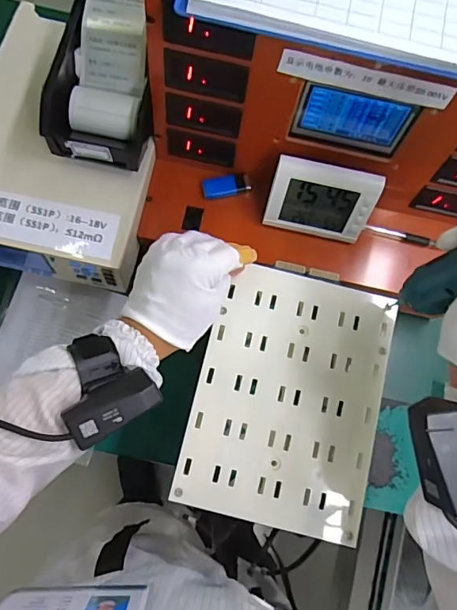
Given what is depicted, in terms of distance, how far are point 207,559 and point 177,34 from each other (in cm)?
51.9

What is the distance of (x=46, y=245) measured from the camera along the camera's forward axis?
48.8 cm

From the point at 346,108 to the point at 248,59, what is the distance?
0.107 metres

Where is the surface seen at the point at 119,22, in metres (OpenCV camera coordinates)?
(-0.119, -0.309, 0.507)

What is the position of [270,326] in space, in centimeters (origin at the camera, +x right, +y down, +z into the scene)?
(4.1, 2.1, 45.1)

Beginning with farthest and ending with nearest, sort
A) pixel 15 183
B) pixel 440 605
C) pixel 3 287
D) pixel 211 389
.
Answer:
1. pixel 3 287
2. pixel 15 183
3. pixel 211 389
4. pixel 440 605

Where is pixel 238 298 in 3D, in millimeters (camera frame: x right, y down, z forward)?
(10, -7, 456)

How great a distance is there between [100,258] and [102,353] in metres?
0.154

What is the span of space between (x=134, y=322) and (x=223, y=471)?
160 mm

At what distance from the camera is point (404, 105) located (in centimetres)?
42.8

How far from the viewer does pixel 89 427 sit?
333 mm

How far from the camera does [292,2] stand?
0.339m

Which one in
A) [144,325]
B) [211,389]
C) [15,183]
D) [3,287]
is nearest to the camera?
[144,325]

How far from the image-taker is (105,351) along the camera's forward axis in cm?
37.2

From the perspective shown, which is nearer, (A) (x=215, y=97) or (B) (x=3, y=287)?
(A) (x=215, y=97)

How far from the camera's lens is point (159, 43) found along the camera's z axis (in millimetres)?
414

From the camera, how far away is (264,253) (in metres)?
0.526

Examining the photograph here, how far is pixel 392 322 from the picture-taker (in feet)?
1.497

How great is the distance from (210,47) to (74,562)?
1.881 ft

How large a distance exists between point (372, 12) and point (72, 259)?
0.350 meters

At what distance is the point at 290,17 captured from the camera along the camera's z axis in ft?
1.110

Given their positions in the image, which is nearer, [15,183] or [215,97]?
[215,97]

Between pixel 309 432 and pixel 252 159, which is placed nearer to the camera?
pixel 309 432
